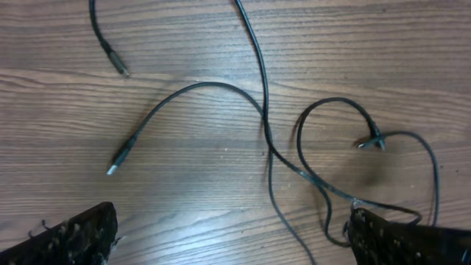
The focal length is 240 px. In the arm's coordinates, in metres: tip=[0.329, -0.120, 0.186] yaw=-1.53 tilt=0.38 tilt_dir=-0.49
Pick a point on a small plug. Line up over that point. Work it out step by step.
Small plug: pixel (121, 154)
Going straight down, the gripper lands at: (203, 140)
Gap right in the image ≈ -0.088 m
Gap up in the image ≈ -0.010 m
Image right, in the arm's axes = (cos(yaw), sin(yaw)) = (cos(-1.53), sin(-1.53)) = (0.041, -0.999)
Image up, in the arm's axes = (-sin(yaw), cos(yaw)) = (0.999, 0.041)
Move = gap right × image right + gap up × image up = -0.088 × (0.041, -0.999) + (-0.010) × (0.999, 0.041) = (-0.014, 0.088) m
Target = tip + move = (0.329, -0.120) + (-0.014, 0.088) = (0.315, -0.032) m
Distance to move = √((-0.014)² + 0.088²) = 0.089 m
Lined up before moving (within 0.02 m)? 0.089 ≥ 0.02, so no
